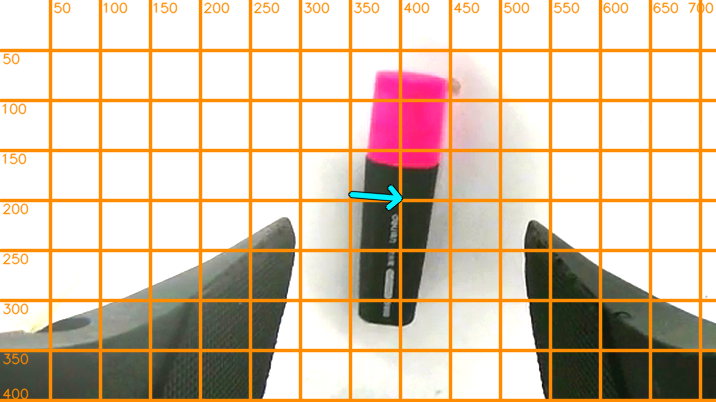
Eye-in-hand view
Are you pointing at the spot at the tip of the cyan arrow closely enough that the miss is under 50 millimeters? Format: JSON {"value": true}
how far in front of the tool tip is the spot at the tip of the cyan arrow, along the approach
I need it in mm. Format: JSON {"value_mm": 34}
